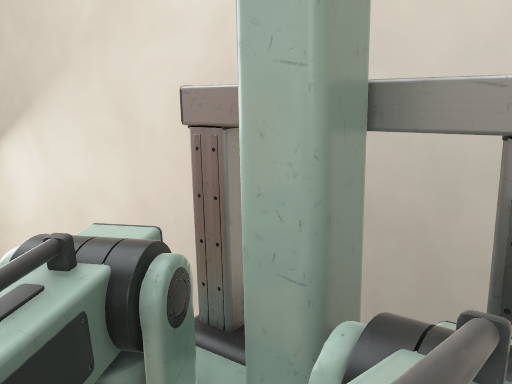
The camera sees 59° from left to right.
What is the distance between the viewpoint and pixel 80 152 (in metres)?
1.34

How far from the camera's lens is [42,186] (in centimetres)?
150.3

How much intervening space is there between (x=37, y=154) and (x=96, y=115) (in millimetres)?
362

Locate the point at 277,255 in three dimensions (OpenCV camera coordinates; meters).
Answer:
(0.018, 0.052, 0.370)

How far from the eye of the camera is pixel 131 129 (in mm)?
1187

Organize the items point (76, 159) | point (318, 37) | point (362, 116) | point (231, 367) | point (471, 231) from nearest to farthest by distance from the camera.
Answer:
point (318, 37), point (362, 116), point (231, 367), point (471, 231), point (76, 159)

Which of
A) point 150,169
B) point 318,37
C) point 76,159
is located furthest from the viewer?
point 76,159

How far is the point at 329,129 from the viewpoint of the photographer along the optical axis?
1.132 ft

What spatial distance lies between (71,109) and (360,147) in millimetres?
1142

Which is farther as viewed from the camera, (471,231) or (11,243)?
(11,243)

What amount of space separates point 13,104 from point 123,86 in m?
0.58

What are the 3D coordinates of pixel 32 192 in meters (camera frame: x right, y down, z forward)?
(-0.765, 0.002, 1.549)

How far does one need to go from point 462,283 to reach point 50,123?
123.3 centimetres

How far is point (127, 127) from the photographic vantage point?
1.20 m

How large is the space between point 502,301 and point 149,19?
38.22 inches

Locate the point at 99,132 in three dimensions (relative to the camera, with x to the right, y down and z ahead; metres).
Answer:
(-0.439, -0.167, 1.269)

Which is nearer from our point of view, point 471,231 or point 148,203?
point 471,231

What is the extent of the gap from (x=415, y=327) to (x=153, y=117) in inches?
38.37

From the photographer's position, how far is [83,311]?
34.8cm

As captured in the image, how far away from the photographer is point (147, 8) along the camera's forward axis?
3.517ft

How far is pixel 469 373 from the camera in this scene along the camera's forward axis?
5.72 inches

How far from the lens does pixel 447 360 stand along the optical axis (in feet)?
0.46
